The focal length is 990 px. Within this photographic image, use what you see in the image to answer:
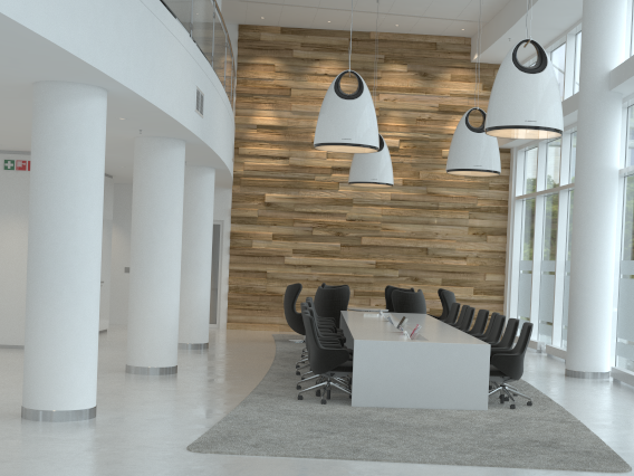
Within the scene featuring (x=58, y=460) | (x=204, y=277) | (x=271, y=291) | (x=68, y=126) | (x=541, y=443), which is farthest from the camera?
(x=271, y=291)

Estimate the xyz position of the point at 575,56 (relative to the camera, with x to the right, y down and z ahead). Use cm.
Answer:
(487, -343, 1852)

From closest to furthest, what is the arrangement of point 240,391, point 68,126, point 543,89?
point 68,126 → point 543,89 → point 240,391

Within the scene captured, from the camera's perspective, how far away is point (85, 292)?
9.39 metres

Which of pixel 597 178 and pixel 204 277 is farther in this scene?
pixel 204 277

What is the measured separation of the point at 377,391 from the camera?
10702mm

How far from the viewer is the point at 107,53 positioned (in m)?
8.85

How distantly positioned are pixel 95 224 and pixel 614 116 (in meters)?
8.38

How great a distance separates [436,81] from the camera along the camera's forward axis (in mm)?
22052

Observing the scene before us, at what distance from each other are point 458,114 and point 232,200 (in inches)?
211

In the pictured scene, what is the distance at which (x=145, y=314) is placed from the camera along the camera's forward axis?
1311 centimetres

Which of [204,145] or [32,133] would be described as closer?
[32,133]

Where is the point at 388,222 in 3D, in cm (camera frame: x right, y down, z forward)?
(161, -33, 2202)

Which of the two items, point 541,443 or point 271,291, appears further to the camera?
point 271,291

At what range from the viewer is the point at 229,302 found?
22121 mm

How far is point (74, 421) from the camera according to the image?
30.5 ft

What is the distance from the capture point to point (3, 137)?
565 inches

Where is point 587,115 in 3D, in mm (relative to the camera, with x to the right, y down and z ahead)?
(4038, -1829, 14591)

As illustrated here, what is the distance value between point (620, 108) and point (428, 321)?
4298 mm

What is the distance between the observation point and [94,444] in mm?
8213

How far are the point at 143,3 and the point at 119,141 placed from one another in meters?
4.27

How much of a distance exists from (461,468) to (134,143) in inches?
293

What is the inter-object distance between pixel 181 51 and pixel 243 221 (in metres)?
10.6
